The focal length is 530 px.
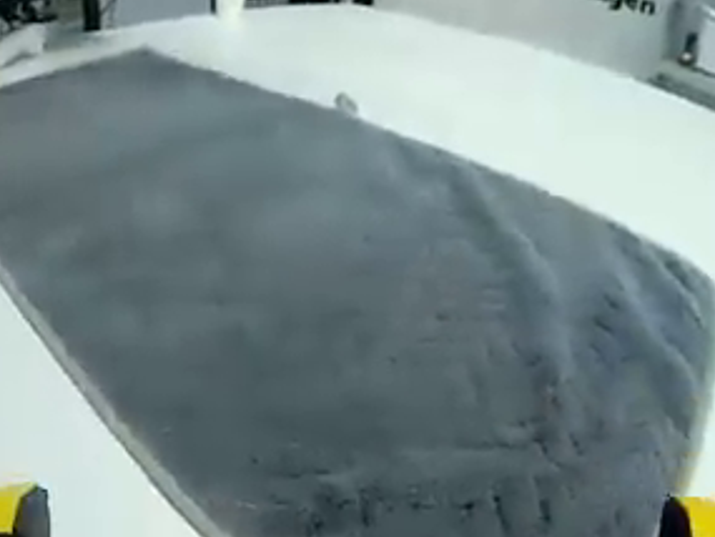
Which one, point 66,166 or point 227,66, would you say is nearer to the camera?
point 66,166

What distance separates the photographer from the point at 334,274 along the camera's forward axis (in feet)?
0.91

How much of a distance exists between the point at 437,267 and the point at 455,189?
106mm

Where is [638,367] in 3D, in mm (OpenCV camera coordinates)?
(139, 49, 235)

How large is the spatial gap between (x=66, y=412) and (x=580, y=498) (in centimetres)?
20.3

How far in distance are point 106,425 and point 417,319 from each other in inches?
5.82

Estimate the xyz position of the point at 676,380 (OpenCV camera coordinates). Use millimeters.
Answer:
(161, 57, 230)

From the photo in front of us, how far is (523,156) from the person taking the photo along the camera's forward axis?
1.507 feet

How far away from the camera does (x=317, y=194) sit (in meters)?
0.35

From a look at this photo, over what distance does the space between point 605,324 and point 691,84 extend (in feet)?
6.99

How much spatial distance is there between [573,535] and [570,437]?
46 mm

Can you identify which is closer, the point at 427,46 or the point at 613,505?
the point at 613,505

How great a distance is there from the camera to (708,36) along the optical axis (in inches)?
67.91

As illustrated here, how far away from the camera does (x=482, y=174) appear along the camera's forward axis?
40.5 cm

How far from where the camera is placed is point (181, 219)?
30.7 centimetres

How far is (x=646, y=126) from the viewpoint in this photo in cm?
64.6

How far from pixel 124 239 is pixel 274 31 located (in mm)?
722

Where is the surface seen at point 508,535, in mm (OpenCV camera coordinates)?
(52, 91, 161)

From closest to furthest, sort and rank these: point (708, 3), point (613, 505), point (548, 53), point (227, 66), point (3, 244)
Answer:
point (613, 505) → point (3, 244) → point (227, 66) → point (548, 53) → point (708, 3)

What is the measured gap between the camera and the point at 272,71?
2.037ft

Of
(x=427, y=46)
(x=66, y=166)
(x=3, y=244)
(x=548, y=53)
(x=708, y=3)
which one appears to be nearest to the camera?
(x=3, y=244)

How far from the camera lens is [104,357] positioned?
0.686 ft
